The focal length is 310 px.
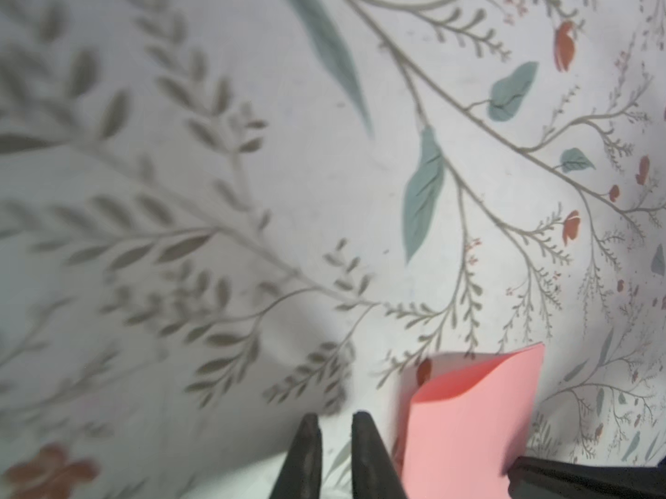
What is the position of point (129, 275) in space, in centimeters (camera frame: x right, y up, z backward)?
(-4.3, -0.5, -6.8)

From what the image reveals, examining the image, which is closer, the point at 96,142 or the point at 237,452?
the point at 96,142

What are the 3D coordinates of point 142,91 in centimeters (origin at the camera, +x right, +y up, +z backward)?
(-3.8, 3.0, -6.3)

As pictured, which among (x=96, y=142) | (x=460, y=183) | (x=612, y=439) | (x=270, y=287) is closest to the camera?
(x=96, y=142)

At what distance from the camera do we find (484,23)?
101 millimetres

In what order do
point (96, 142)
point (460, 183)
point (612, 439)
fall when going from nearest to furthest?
point (96, 142), point (460, 183), point (612, 439)

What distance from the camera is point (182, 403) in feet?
0.256

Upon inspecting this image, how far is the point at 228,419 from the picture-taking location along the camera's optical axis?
0.276 ft

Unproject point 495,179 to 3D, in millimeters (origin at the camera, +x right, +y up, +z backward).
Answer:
(62, 25, -117)

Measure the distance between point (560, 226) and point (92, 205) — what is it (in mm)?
175

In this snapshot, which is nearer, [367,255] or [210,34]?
[210,34]

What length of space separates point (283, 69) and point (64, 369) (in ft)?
0.255

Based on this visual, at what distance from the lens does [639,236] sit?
18.8 centimetres

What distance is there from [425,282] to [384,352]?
2.7cm

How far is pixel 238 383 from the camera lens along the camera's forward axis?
0.275ft

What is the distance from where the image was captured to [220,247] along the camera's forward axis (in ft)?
0.248

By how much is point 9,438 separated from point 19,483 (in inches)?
0.41

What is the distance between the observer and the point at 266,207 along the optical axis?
0.079 metres

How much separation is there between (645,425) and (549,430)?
182 millimetres

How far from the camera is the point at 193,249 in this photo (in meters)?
0.073

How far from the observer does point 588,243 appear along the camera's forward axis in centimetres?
16.0

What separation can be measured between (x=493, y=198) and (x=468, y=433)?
0.321 feet

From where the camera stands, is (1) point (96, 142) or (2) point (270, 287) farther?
(2) point (270, 287)
